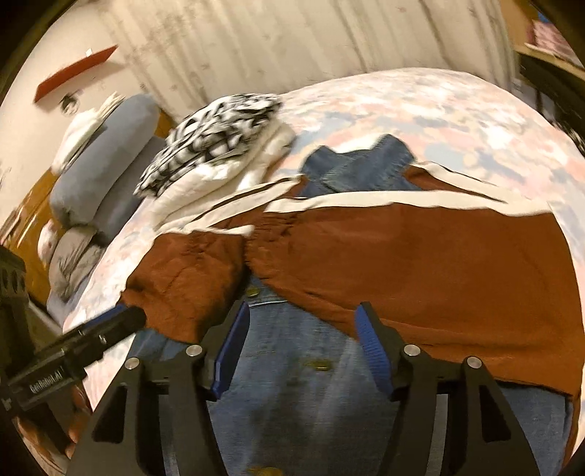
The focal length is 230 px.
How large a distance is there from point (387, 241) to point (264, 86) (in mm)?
1621

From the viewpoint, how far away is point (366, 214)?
1.026ft

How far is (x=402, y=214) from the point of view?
0.290m

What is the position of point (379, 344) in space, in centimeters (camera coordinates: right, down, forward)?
(3.2, 3.9, 8.1)

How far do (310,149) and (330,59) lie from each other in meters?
1.102

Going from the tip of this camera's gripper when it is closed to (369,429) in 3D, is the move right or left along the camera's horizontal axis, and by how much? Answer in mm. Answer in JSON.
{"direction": "right", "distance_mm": 61}

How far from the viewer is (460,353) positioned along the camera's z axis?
0.159 metres

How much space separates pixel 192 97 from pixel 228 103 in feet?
4.876

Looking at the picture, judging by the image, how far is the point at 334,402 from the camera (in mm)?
174

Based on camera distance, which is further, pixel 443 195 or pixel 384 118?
pixel 384 118

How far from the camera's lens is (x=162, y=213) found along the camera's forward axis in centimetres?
45.7

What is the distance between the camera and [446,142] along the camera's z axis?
402 millimetres

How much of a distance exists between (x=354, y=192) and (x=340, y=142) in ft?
0.854

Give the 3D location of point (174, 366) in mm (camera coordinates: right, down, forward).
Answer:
(-46, 43, 66)

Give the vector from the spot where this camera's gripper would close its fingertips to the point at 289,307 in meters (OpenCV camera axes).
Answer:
(-0.013, 0.038, 0.145)

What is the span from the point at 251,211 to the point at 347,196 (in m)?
0.187

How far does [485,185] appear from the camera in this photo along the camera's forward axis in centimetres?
27.3

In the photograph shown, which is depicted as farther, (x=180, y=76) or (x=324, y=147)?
(x=180, y=76)

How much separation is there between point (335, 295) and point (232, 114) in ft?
1.645

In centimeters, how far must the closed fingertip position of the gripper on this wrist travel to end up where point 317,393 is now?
12.0

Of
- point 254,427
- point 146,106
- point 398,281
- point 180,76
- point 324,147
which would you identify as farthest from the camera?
point 180,76

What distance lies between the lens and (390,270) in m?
0.251

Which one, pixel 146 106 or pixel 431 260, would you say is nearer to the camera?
pixel 431 260

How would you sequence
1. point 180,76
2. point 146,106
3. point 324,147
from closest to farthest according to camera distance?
point 324,147
point 146,106
point 180,76

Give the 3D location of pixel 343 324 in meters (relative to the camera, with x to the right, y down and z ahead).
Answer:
(0.048, 0.082, 0.232)

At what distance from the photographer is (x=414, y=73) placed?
86.3 cm

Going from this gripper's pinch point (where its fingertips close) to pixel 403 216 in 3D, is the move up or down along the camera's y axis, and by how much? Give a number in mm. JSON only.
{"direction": "up", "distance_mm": 79}
